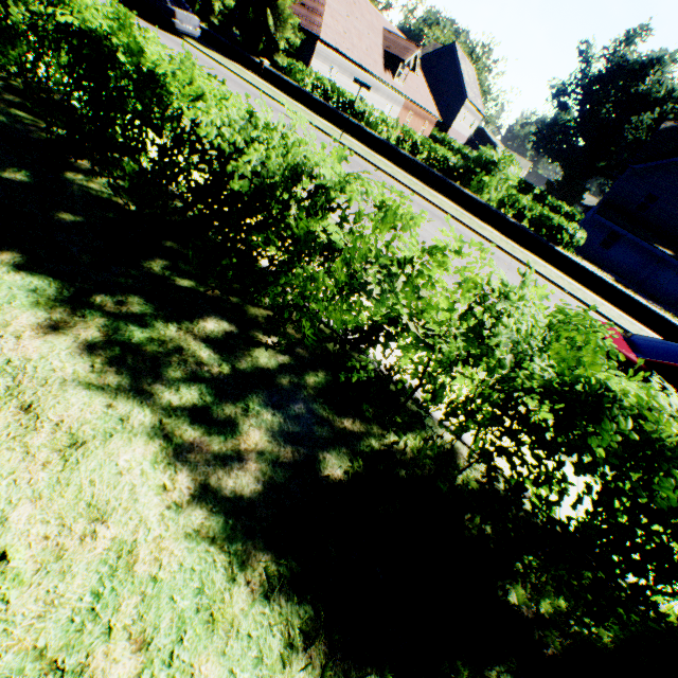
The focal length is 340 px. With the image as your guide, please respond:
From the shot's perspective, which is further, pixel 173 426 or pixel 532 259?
pixel 532 259

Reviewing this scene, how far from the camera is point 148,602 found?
176 centimetres

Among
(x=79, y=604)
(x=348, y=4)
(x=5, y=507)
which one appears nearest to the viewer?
(x=79, y=604)

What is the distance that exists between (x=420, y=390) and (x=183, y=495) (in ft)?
8.84

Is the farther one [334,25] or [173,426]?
[334,25]

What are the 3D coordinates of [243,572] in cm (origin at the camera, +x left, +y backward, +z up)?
(57, -203, -140)

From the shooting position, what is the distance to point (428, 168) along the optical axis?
1733 centimetres

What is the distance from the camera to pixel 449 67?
1759 inches

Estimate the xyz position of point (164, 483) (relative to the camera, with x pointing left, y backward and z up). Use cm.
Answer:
(113, -220, -94)

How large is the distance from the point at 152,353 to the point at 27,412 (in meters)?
0.90

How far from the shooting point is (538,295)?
2875 mm

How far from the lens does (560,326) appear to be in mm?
2207

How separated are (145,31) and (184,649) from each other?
17.4ft

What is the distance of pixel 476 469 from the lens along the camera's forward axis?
3.42m

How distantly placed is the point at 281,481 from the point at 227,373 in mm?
1093

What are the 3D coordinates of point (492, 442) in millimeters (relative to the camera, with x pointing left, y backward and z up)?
(-1118, -2477, -755)

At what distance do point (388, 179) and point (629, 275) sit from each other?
28.0m

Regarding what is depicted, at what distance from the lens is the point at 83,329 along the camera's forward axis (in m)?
2.77

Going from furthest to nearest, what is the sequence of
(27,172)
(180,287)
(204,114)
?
1. (27,172)
2. (180,287)
3. (204,114)

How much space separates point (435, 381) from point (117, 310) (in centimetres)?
283

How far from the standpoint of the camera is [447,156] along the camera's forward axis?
1738cm

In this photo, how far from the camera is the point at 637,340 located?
17.7 feet

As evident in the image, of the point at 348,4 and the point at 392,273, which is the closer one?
the point at 392,273
